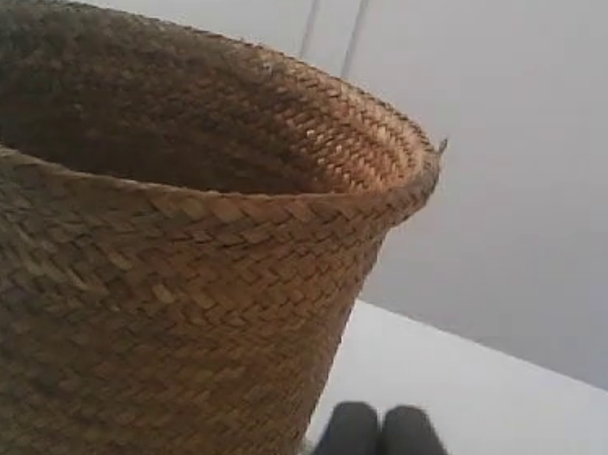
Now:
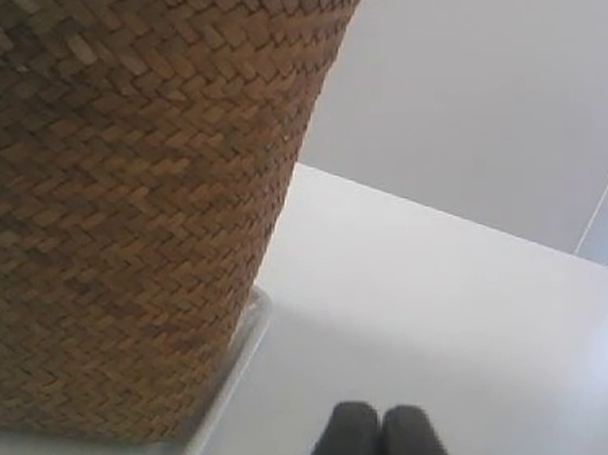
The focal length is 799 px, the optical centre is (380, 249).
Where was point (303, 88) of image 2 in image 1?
[344, 298]
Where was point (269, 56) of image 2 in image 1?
[315, 282]
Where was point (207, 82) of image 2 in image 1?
[263, 308]
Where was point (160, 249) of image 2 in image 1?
[218, 439]
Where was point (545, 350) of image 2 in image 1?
out of view
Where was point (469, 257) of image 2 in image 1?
[507, 398]
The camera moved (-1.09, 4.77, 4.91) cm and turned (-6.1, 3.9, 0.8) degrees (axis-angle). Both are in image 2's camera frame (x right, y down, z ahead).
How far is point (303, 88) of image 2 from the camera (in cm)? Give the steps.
Match in image 1: (344, 298)
Lens distortion: small
Without the rotation = (344, 298) rotated by (6.1, -3.9, -0.8) degrees = (289, 214)
Shift in y = 214 - 88 = 126 px
Pixels from centre = 214 - 249 = -35 px
Depth = (focal length · move down - pixels from centre · move ahead) / shift = (799 · 4.77 - (-35) · 4.91) / 126 = (3811.23 - (-171.85)) / 126 = 3983.08 / 126 = 31.6 cm
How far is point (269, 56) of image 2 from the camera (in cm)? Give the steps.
Match in image 1: (315, 282)
Lens distortion: small
Without the rotation = (315, 282) rotated by (6.1, -3.9, -0.8) degrees = (260, 198)
Shift in y = 198 - 56 = 142 px
Pixels from centre = 198 - 249 = -51 px
Depth = (focal length · move down - pixels from centre · move ahead) / shift = (799 · 4.77 - (-51) · 4.91) / 142 = (3811.23 - (-250.41)) / 142 = 4061.64 / 142 = 28.6 cm
